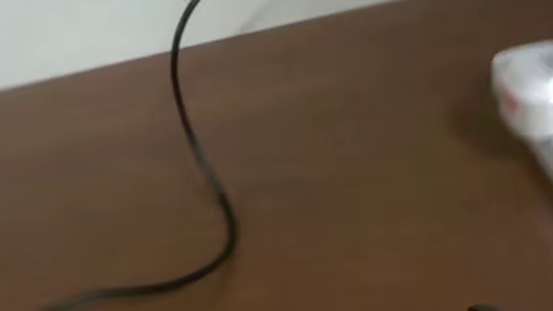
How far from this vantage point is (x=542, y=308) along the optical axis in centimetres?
29.9

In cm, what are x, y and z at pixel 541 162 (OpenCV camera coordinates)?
(15.2, 0.3, 38.0)

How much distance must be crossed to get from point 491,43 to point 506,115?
13.8 cm

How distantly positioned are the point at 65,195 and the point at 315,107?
0.673 ft

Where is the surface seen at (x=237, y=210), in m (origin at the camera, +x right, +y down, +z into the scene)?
(-0.026, 0.035, 0.392)

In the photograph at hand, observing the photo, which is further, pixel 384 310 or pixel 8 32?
pixel 8 32

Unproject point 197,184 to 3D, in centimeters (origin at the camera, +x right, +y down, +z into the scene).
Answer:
(-5.7, 2.1, 42.3)

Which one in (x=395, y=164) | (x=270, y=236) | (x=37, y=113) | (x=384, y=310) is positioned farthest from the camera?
(x=37, y=113)

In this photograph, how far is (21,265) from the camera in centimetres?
38.4

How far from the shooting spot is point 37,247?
395 millimetres

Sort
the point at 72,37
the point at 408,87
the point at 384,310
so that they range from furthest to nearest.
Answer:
1. the point at 72,37
2. the point at 408,87
3. the point at 384,310

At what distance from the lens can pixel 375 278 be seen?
1.075 feet

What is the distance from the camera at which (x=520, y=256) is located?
0.325m

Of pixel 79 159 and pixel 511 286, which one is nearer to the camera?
pixel 511 286

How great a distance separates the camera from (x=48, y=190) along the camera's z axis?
45.1 centimetres

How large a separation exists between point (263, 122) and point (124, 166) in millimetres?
115

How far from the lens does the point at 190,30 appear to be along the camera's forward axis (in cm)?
61.8

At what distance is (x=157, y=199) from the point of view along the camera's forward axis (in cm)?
41.7

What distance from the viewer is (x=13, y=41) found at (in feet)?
1.996

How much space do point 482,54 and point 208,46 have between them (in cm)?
26.0

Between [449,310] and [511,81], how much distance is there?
148mm

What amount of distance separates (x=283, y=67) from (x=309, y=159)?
5.74 inches

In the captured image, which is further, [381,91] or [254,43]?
[254,43]
